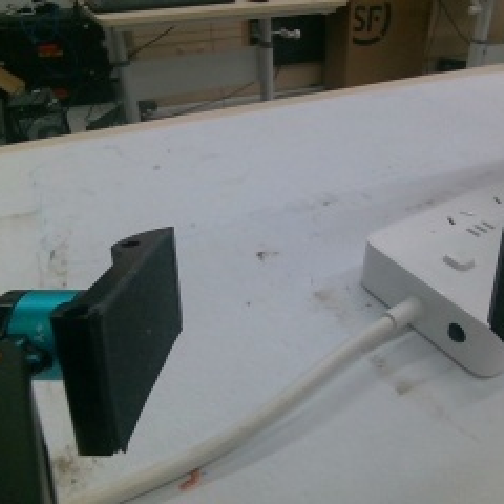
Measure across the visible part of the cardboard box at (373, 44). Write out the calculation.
Real size: about 60.0 cm
Opposite edges: (328, 44), (425, 44)
Apparent size = 425 - 328 = 97 px
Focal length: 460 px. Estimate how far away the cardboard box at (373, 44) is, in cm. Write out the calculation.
Distance from the camera = focal length * real size / apparent size = 460 * 60.0 / 97 = 284.5 cm
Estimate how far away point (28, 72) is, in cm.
250.8
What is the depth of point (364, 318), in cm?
23.5
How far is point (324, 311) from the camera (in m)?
0.239
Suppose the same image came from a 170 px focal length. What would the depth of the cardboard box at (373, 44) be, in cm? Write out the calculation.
Distance from the camera = focal length * real size / apparent size = 170 * 60.0 / 97 = 105.2 cm
